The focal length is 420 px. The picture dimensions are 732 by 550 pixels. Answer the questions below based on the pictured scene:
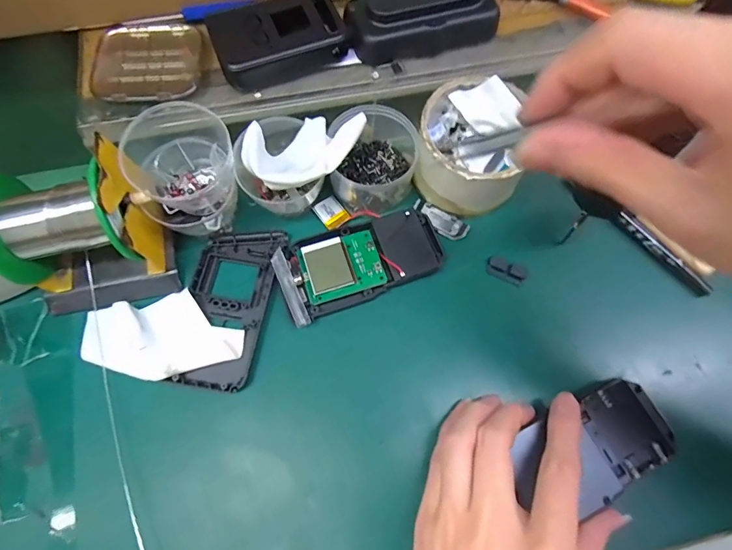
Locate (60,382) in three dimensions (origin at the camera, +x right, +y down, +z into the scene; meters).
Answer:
(-0.200, 0.071, 0.279)

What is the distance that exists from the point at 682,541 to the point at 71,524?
373 mm

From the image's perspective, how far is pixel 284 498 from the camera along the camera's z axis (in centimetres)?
27.2

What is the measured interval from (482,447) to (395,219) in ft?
0.533

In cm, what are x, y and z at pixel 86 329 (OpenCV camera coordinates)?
(-19.0, 3.7, 28.8)

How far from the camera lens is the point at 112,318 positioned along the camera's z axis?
0.937 feet

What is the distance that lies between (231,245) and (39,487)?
0.619 feet

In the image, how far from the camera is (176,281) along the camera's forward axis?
30.3 centimetres

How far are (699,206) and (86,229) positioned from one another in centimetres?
30.4

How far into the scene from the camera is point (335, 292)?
0.961ft

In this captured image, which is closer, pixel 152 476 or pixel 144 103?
pixel 152 476

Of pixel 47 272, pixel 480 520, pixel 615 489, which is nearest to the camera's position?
pixel 480 520

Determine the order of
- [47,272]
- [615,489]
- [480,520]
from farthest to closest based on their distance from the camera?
[47,272]
[615,489]
[480,520]

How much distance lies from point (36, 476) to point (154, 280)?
0.447ft

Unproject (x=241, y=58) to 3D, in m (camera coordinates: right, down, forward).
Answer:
(-0.082, -0.141, 0.278)

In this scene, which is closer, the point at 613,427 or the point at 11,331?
the point at 613,427

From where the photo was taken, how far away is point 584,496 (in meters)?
0.243

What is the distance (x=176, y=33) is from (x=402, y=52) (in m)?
0.163

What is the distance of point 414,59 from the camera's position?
30.5 cm

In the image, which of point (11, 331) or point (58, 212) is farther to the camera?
point (11, 331)

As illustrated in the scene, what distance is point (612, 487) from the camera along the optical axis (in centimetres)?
24.4

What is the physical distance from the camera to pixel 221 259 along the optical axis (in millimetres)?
310

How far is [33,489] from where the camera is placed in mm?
257
